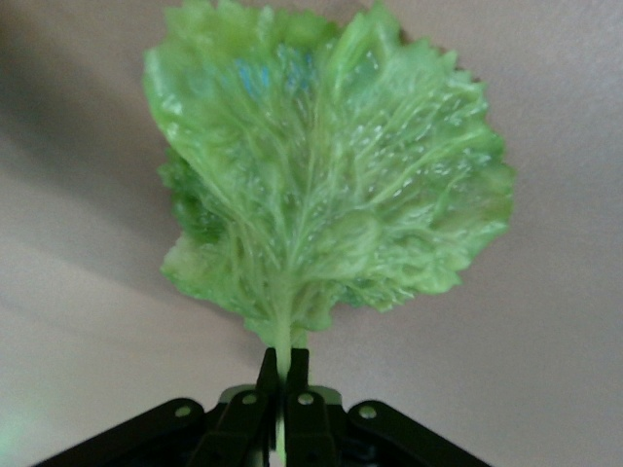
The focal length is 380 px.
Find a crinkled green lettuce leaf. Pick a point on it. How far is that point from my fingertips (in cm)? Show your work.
Where the fingertips would meet: at (288, 372), depth ≈ 16.4 cm
Crinkled green lettuce leaf: at (336, 172), depth ≈ 11.0 cm
Forward = object depth − fingertip depth = 11.0 − 16.4 = -5.4 cm
Right of the fingertips ≈ 1.7 cm
Down from the fingertips ≈ -7.8 cm
Total distance = √(forward² + right² + down²) = √((-5.4)² + 1.7² + (-7.8)²) = 9.6 cm
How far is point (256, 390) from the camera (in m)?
0.123
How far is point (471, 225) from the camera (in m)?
0.115
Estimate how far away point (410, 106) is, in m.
0.101
